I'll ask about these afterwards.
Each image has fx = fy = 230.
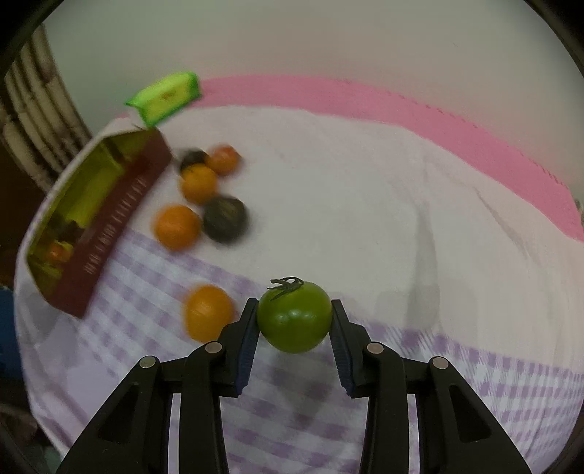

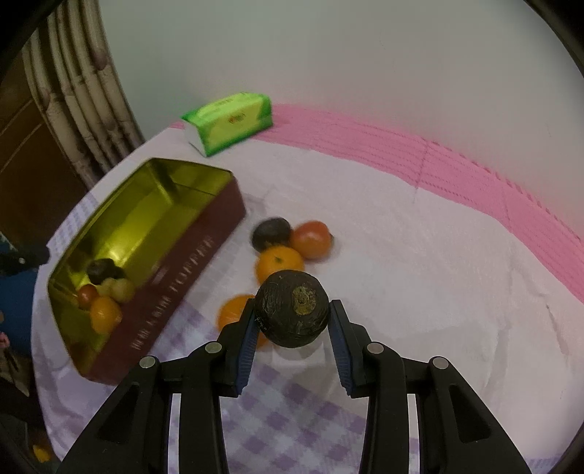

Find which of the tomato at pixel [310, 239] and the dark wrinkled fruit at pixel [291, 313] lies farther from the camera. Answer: The tomato
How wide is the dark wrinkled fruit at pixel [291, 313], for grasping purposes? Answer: Roughly 3.6 cm
